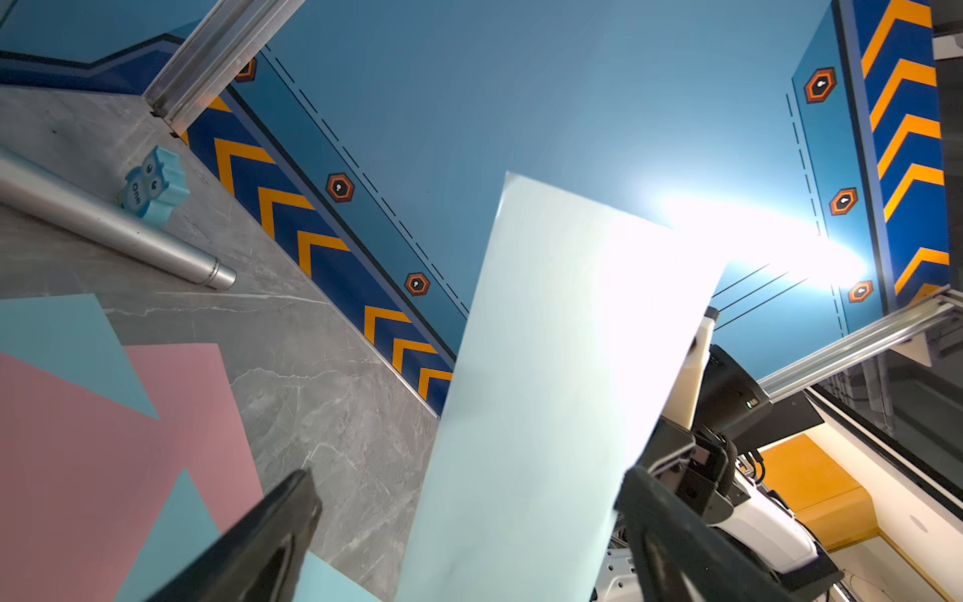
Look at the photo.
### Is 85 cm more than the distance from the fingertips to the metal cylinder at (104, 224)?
Yes.

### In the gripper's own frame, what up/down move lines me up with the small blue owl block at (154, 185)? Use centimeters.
3.2 cm up.

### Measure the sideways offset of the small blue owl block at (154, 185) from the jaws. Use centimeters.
29.5 cm to the left.

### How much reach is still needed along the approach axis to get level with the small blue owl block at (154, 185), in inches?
10.3 in.

